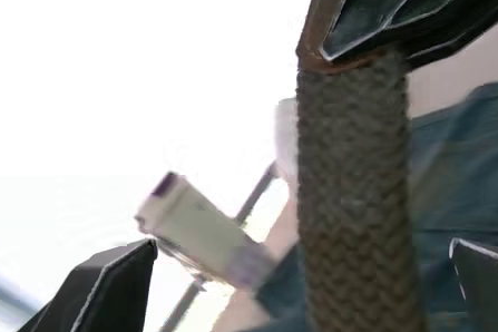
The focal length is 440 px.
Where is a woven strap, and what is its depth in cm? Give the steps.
Pixel: (367, 318)
Endpoints: (306, 288), (417, 271)
Size in pixels = sqrt((417 - 306)^2 + (288 - 271)^2) = 112 px
Actual size: about 2.8 cm
Depth = focal length * actual size / size in pixels = 440 * 2.8 / 112 = 11.0 cm
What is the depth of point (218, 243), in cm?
52.1
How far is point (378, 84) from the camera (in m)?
0.110
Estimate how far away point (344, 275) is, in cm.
10.9
